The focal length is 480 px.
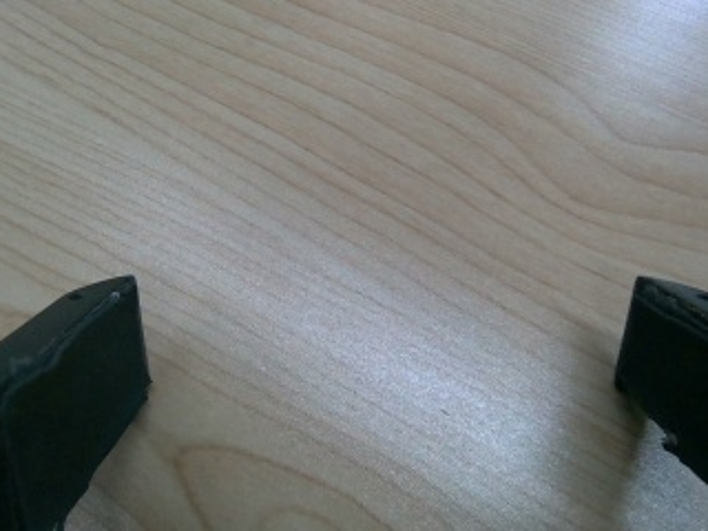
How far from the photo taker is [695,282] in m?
0.109

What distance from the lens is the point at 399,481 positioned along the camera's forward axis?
0.090 m

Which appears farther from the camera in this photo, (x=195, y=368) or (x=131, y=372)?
(x=195, y=368)

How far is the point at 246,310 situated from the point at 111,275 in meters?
0.032

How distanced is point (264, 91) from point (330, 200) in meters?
0.040

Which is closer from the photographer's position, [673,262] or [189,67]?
[673,262]

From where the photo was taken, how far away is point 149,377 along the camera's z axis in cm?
9.4

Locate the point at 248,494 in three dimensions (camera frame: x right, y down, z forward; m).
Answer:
(-0.019, 0.042, 0.088)

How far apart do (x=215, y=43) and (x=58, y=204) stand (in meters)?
0.065

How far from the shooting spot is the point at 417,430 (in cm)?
9.3

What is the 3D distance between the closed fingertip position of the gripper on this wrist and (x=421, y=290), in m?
0.012

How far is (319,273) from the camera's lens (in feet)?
0.353

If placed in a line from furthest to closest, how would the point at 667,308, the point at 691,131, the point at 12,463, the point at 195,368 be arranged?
the point at 691,131
the point at 195,368
the point at 667,308
the point at 12,463

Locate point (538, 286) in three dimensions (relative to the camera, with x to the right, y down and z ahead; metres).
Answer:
(0.041, 0.005, 0.108)

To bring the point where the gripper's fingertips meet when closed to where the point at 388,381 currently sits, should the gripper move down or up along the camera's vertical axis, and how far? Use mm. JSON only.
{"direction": "down", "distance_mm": 17}

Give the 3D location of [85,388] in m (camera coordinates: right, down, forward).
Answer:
(-0.037, 0.017, 0.065)

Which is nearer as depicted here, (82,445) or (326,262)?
(82,445)

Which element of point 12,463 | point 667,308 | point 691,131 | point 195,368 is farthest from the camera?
point 691,131

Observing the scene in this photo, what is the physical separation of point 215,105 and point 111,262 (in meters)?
0.051

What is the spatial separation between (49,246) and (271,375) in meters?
0.061

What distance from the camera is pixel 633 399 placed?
0.091 meters

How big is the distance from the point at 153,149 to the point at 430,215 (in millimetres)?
72

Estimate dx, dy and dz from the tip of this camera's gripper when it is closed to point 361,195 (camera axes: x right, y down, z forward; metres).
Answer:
(-0.003, -0.023, 0.004)

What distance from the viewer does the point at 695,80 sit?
136 mm

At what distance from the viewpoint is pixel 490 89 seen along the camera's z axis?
133 mm

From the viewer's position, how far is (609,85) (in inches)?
5.30

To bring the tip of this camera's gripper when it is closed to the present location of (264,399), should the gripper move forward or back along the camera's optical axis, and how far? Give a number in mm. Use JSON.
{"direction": "back", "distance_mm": 17}
